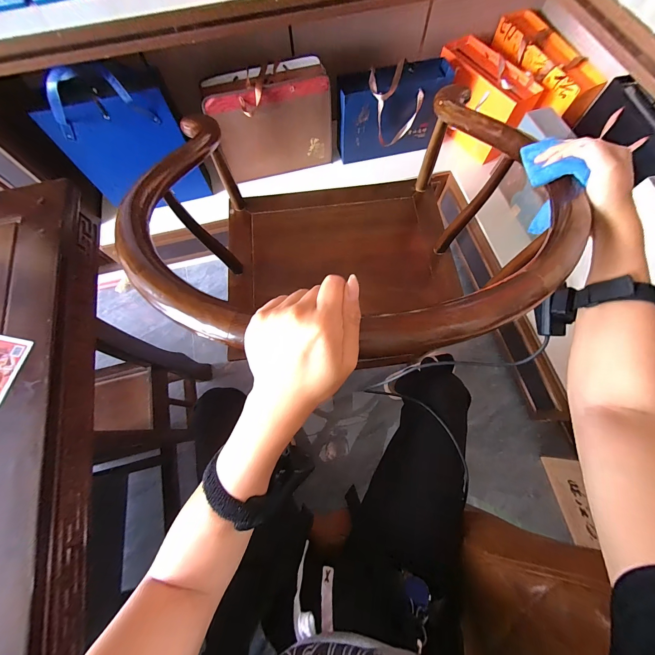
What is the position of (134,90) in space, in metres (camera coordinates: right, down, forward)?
(-0.519, -0.636, 0.771)

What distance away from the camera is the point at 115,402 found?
2.447 ft

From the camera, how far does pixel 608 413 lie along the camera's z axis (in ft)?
0.835

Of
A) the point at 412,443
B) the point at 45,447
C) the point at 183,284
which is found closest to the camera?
the point at 183,284

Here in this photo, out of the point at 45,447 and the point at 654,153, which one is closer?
the point at 45,447

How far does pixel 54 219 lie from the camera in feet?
1.445

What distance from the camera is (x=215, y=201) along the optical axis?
1043mm

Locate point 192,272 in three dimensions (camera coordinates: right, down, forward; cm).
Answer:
(-56.1, -22.8, 119.0)

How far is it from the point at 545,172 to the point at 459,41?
3.437ft

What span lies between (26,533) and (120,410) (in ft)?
1.685

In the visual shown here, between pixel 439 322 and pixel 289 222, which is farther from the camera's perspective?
pixel 289 222

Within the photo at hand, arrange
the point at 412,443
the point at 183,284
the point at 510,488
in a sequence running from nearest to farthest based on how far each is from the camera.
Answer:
the point at 183,284 < the point at 412,443 < the point at 510,488

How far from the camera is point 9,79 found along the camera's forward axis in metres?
0.716

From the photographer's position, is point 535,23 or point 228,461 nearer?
point 228,461

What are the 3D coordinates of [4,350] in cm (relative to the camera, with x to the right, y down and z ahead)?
(-42.2, 3.0, 37.4)

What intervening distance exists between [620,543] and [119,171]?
1.270 meters

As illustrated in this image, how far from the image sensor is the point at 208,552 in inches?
9.67

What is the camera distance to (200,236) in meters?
0.562

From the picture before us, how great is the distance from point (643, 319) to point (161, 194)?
60.9 cm

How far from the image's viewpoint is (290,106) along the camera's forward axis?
890 mm

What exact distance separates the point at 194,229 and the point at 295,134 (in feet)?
2.147

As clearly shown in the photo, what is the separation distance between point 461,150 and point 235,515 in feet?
4.328

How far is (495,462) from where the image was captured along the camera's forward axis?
0.955 m
